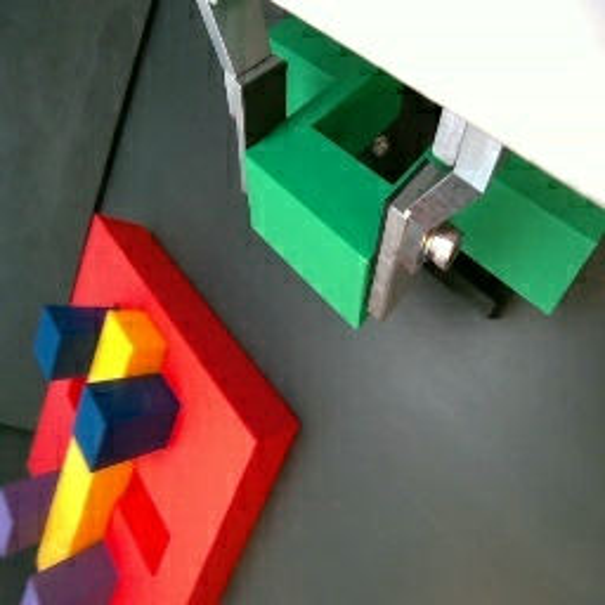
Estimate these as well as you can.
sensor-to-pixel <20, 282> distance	43.5 centimeters.
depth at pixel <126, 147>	40.5 centimeters.
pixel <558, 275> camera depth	14.4 centimeters.
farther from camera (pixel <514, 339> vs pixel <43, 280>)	Pixel <43, 280>.
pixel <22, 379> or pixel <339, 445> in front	Pixel <339, 445>.
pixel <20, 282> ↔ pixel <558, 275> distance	52.0 centimeters.
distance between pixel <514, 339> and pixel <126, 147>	39.5 centimeters.
